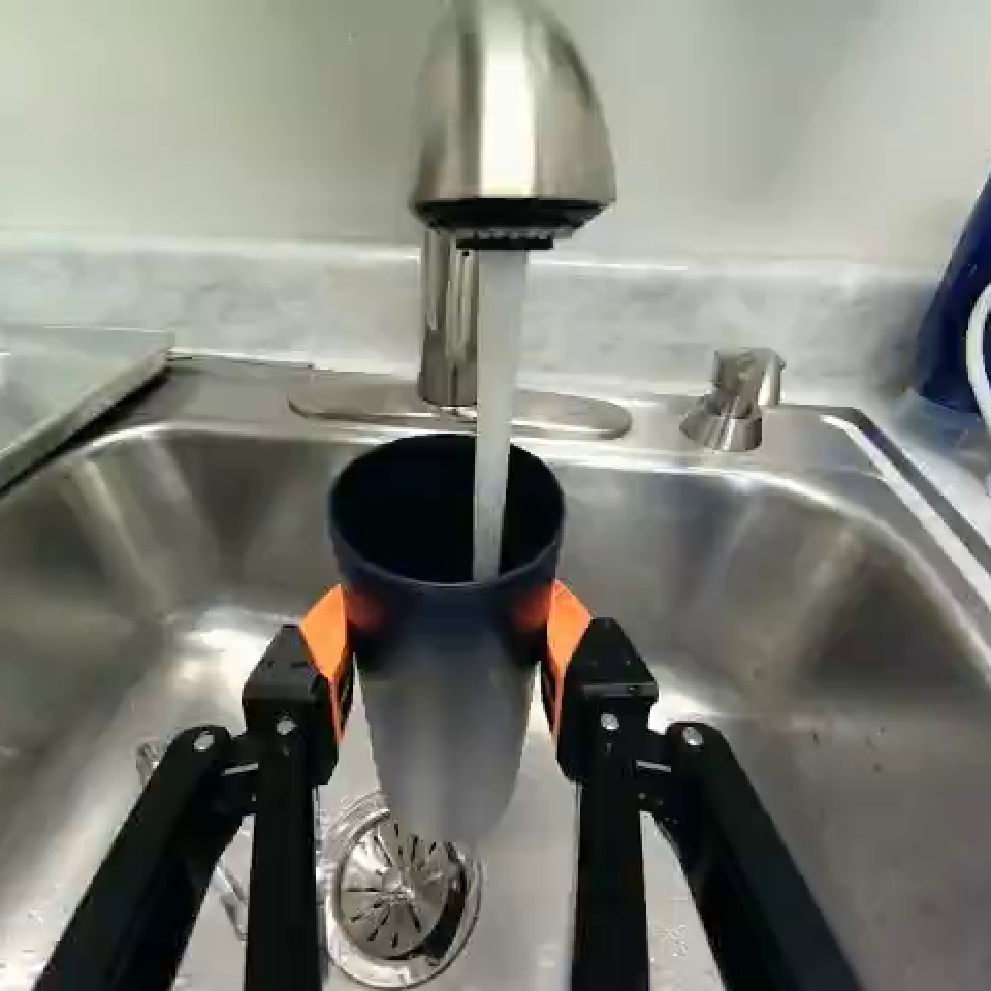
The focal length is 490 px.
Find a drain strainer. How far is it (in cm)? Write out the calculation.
Pixel: (403, 892)
Opposite edges: (331, 865), (462, 948)
Apparent size = √((462 - 331)² + (948 - 865)²) = 155 px
True size ≈ 10.0 cm
Depth = focal length × true size / apparent size = 490 × 10.0 / 155 = 31.6 cm
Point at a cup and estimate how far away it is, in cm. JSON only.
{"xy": [449, 645], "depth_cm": 12.8}
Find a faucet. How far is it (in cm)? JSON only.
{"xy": [723, 422], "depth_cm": 34.1}
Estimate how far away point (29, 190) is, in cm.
42.6
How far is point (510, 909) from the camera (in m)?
0.321
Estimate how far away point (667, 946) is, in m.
0.298
